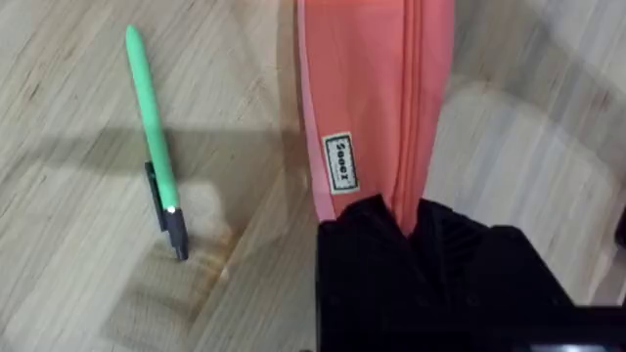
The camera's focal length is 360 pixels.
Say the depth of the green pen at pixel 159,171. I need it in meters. 0.216 m.
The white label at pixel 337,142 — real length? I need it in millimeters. 29 mm.
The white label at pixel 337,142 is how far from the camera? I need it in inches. 7.1 in.
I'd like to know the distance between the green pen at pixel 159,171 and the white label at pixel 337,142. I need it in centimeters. 11.2 cm.
